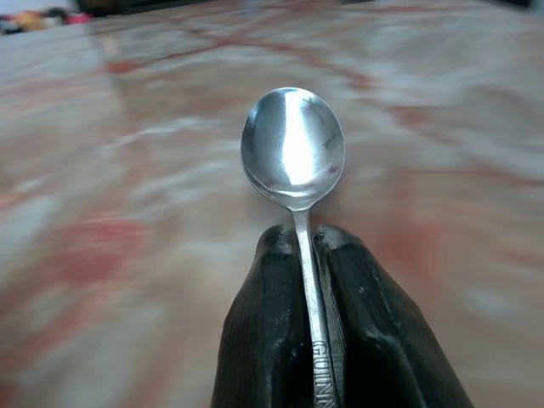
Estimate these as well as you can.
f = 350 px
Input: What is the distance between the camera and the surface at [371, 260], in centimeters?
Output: 7.7 centimeters, roughly.
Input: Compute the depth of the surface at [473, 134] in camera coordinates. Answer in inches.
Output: Roughly 7.3 inches.
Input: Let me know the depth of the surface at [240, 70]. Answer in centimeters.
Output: The depth is 30.7 centimeters.
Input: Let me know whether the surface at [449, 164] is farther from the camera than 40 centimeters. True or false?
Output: false
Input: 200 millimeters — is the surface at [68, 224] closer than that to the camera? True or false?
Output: true
